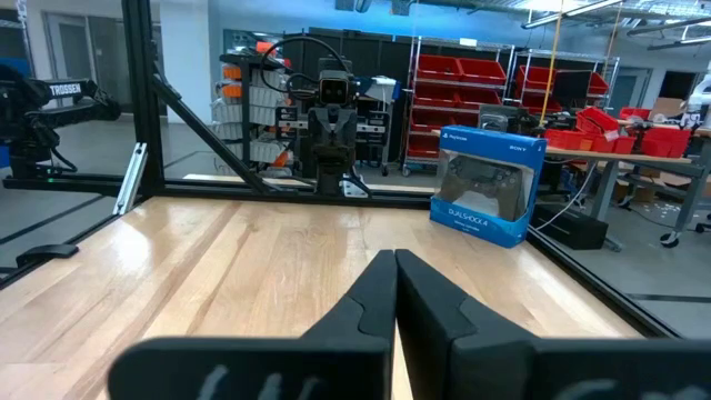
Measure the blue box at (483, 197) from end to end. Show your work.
Real size ≈ 17.6 cm
Edges: (478, 236), (494, 133)
Apparent size = √((494 − 478)² + (236 − 133)²) = 104 px
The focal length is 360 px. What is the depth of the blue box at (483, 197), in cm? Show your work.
Depth = focal length × real size ÷ apparent size = 360 × 17.6 ÷ 104 = 60.9 cm
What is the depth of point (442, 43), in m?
3.537
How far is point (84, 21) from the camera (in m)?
4.073
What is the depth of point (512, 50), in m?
3.592
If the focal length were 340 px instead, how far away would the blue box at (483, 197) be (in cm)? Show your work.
Depth = focal length × real size ÷ apparent size = 340 × 17.6 ÷ 104 = 57.5 cm
